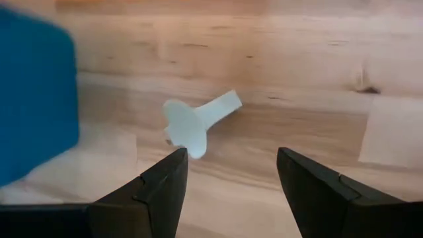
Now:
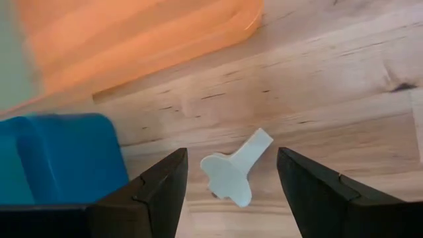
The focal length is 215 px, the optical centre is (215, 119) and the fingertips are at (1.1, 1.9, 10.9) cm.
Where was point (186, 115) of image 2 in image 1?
[161, 57]
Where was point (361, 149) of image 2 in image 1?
[317, 137]
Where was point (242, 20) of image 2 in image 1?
out of view
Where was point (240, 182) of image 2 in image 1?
[199, 133]
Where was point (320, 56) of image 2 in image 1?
[312, 38]
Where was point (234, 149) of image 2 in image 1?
[201, 103]
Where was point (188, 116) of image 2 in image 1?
[162, 59]
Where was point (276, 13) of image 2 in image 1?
out of view
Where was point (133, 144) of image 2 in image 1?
[92, 71]
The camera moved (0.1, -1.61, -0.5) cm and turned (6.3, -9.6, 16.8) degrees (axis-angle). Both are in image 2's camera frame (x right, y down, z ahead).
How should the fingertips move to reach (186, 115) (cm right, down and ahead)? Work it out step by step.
Match in image 1: (161, 57)
Lens distortion: small
Without the rotation = (161, 57) rotated by (-6.3, 9.6, -16.8) degrees = (187, 95)
Disparity in y = 95 - 115 = -20 px
Pixels from centre = 95 - 119 = -24 px
Depth = (focal length * move down - pixels from centre * move ahead) / disparity = (215 * (-1.61) - (-24) * (-0.5)) / (-20) = (-346.15 - 12) / (-20) = -358.15 / (-20) = 17.9 cm
Right of the camera = (x - centre x) * depth / focal length = (186 - 215) * 17.9 / 215 = -2.4 cm
Down from the camera = (y - centre y) * depth / focal length = (115 - 119) * 17.9 / 215 = -0.3 cm
From the fingertips = (right, down, depth) - fingertips = (-2.4, -0.3, 17.9) - (1.1, 1.9, 10.9) = (-3.5, -2.2, 7.0) cm
Would closing now pinch that exact spot? no
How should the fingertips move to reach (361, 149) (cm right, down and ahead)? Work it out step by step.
Match in image 1: (317, 137)
Lens distortion: small
Without the rotation = (317, 137) rotated by (-6.3, 9.6, -16.8) degrees = (371, 124)
Disparity in y = 124 - 149 = -25 px
Pixels from centre = 124 - 119 = 5 px
Depth = (focal length * move down - pixels from centre * move ahead) / disparity = (215 * (-1.61) - 5 * (-0.5)) / (-25) = (-346.15 - (-2.5)) / (-25) = -343.65 / (-25) = 13.7 cm
Right of the camera = (x - centre x) * depth / focal length = (361 - 215) * 13.7 / 215 = 9.3 cm
Down from the camera = (y - centre y) * depth / focal length = (149 - 119) * 13.7 / 215 = 1.9 cm
From the fingertips = (right, down, depth) - fingertips = (9.3, 1.9, 13.7) - (1.1, 1.9, 10.9) = (8.2, 0.0, 2.8) cm
Would closing now pinch that exact spot? no
